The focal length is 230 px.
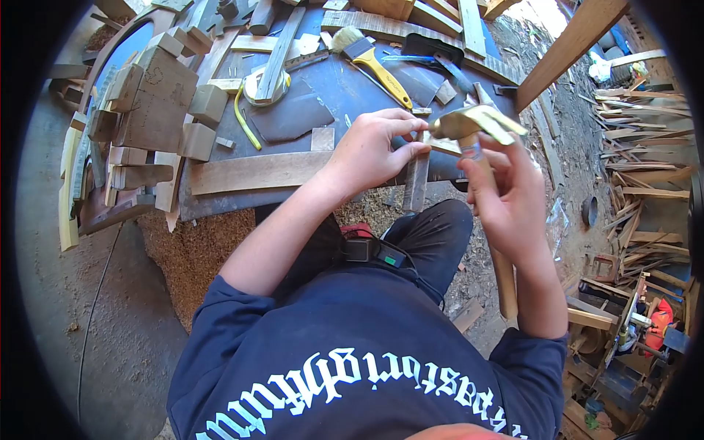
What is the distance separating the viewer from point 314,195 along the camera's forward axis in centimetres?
25.4

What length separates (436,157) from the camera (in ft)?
1.081

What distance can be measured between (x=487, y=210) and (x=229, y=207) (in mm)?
338

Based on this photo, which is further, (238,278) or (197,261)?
(197,261)

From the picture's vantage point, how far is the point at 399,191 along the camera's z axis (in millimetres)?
1066

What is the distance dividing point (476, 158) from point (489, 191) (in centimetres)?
3.6

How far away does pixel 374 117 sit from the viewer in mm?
235

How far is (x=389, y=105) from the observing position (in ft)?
1.021

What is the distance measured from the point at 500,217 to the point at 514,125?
0.086 metres

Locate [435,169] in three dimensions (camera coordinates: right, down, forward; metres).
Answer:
(0.114, -0.086, 0.331)

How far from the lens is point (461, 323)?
123.1 centimetres

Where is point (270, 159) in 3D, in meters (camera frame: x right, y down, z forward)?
(-0.129, -0.092, 0.290)

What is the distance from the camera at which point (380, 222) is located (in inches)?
42.83

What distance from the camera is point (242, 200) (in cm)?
29.9

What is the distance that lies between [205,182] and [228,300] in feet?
0.583

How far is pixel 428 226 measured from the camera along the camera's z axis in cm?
63.1

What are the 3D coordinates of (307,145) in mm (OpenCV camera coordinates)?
(-77, -112, 299)

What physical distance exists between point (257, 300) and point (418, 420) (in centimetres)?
23.5

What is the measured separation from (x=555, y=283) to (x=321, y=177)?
318 mm
